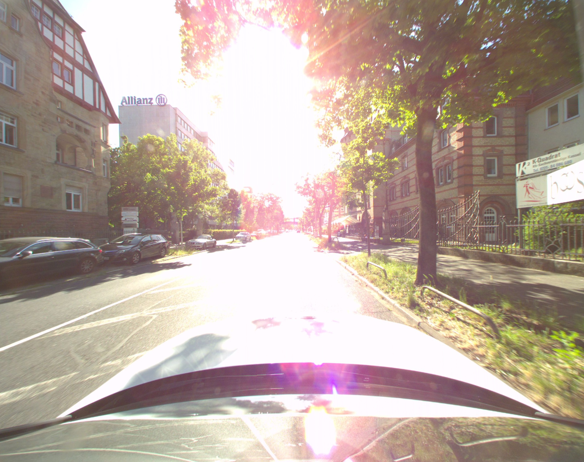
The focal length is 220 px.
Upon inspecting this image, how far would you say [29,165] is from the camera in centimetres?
1403

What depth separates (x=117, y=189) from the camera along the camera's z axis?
3046 centimetres

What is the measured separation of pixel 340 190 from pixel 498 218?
12.4m

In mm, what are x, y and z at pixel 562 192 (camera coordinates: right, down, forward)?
(7989, -1092, 6562)

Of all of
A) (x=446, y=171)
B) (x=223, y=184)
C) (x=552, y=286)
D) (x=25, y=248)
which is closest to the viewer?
(x=552, y=286)

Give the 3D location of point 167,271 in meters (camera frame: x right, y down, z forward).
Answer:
(-5.14, 1.64, 8.77)

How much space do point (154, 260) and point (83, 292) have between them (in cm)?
704

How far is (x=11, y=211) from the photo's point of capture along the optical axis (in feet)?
42.6

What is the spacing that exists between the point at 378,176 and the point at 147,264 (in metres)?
12.7

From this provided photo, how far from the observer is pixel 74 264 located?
8358 mm

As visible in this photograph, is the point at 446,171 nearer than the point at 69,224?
No

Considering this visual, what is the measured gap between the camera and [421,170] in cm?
499

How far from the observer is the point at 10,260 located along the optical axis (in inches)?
255

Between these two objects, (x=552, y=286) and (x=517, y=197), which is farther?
(x=517, y=197)

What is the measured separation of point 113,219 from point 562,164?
4820 cm

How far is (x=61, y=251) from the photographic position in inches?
312

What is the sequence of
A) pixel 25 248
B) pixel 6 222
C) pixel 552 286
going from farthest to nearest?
pixel 6 222, pixel 25 248, pixel 552 286

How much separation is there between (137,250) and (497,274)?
15035 mm

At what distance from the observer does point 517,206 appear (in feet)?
27.2

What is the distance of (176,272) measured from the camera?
852cm

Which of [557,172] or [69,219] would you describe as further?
[69,219]

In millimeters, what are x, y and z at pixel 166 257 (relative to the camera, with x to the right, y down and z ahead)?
(-8369, 1740, 14129)

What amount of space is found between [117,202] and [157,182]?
2300cm
